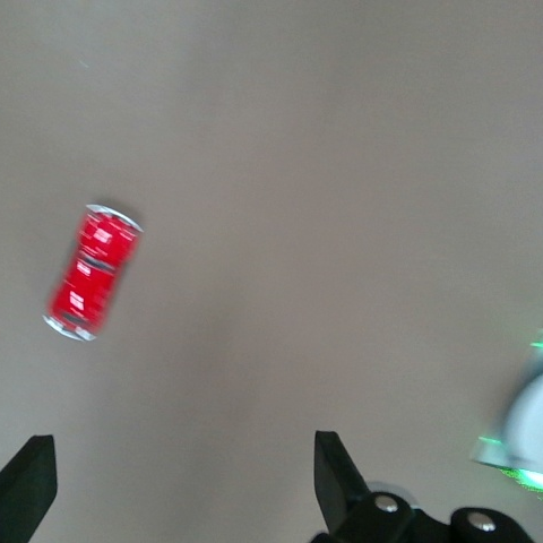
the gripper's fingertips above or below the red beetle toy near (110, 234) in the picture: Below
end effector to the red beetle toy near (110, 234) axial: 21 centimetres
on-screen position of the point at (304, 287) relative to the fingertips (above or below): Above
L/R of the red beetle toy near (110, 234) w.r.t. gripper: Left
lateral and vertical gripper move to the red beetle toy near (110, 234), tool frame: Left by 8 centimetres, up by 8 centimetres
